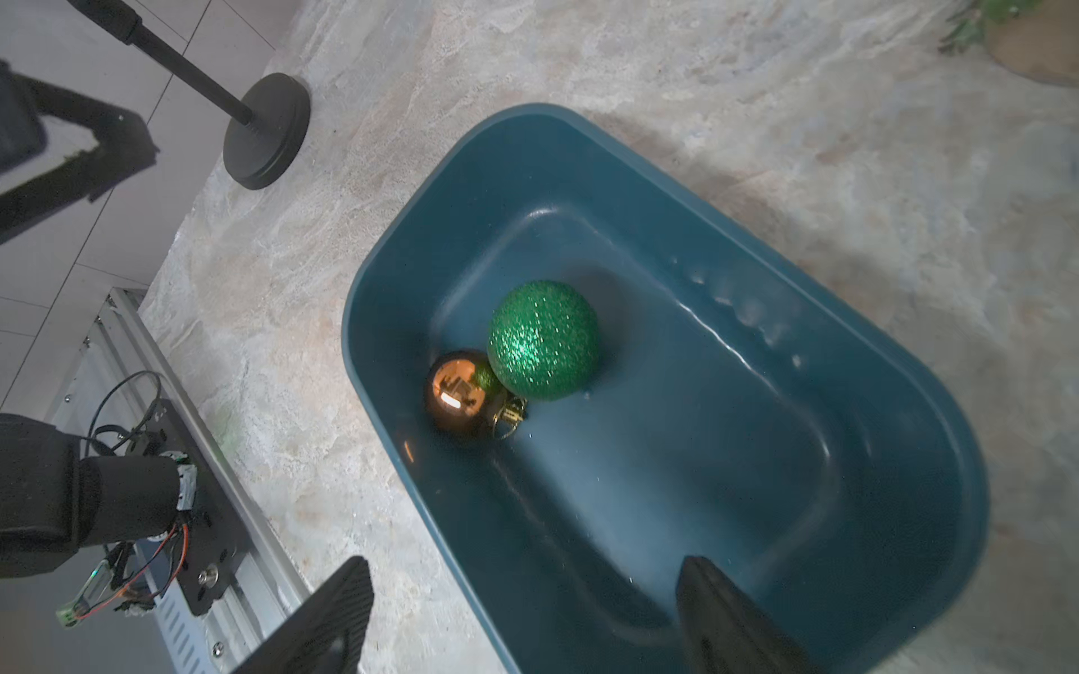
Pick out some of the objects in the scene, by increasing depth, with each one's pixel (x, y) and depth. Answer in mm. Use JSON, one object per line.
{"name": "green glitter ball", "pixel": [544, 342], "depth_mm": 176}
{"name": "teal plastic bin", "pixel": [738, 414], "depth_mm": 182}
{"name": "black round stand", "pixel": [256, 153], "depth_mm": 386}

